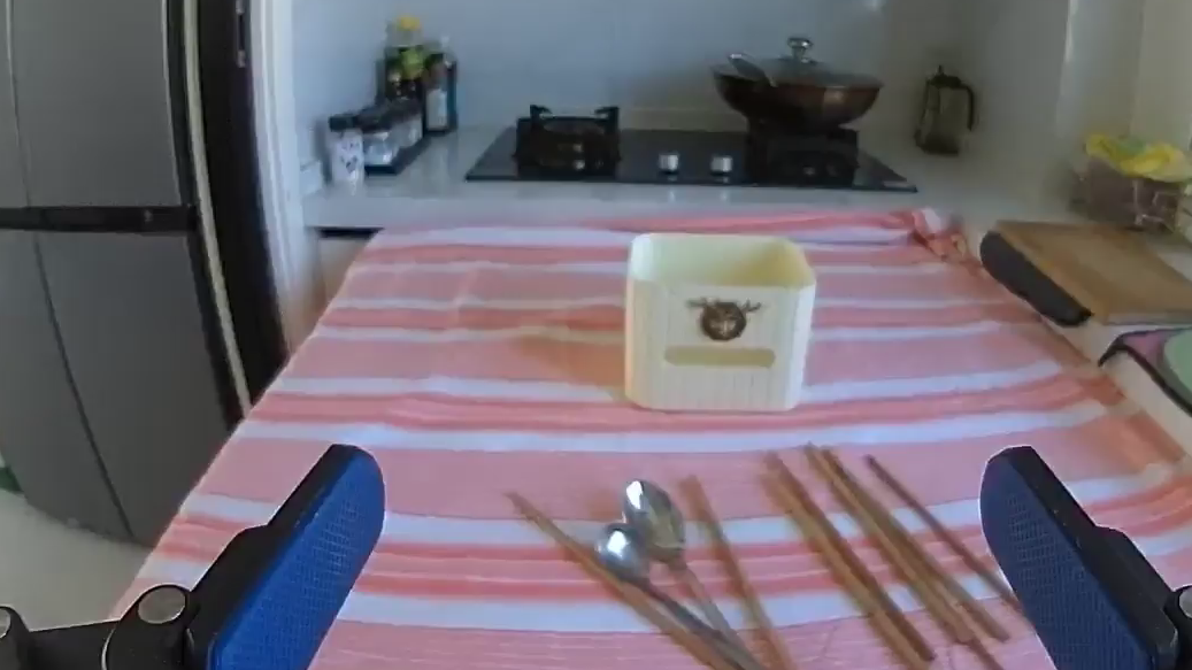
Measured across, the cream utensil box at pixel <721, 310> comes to 156 mm.
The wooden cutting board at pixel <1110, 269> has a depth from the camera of 786 mm.
